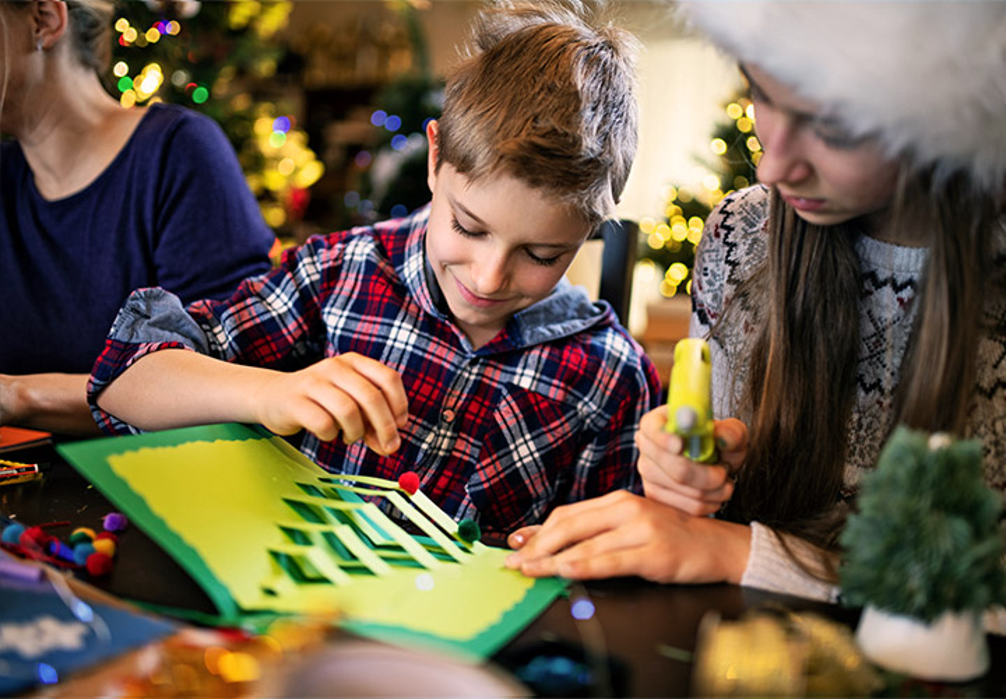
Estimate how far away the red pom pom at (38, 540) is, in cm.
68.9
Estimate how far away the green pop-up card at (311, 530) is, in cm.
67.4
